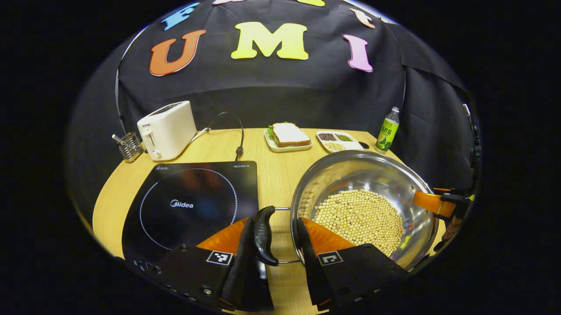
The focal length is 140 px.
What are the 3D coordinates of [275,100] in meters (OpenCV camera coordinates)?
(-0.023, -0.306, 0.591)

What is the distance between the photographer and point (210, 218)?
6.48 inches

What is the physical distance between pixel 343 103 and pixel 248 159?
0.556 meters

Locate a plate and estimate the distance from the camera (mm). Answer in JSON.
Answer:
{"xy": [290, 148], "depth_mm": 403}

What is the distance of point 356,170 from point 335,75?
57.9 centimetres

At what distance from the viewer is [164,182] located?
0.208m

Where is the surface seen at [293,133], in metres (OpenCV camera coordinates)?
(0.043, -0.097, 0.444)

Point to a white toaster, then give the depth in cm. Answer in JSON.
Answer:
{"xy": [169, 129], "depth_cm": 29.8}

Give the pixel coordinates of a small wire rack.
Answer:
[127,146]

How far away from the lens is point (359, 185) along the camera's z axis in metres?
0.227

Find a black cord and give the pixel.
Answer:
[239,151]

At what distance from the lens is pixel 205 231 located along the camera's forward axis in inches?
5.70

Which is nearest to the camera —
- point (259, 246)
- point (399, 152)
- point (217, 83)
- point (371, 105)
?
point (259, 246)

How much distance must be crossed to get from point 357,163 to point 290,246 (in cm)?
18.8

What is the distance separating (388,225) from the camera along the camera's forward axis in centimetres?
15.8

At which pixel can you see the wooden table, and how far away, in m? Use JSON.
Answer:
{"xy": [276, 174], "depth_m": 0.321}

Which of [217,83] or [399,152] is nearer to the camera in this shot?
[217,83]

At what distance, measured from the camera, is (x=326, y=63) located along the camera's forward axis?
487 millimetres

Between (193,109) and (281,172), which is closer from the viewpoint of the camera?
(281,172)

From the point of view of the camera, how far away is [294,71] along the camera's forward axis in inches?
20.33

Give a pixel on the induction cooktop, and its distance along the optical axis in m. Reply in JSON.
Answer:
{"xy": [193, 206], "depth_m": 0.177}

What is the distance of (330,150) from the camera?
401 millimetres

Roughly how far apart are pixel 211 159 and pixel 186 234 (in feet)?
0.870
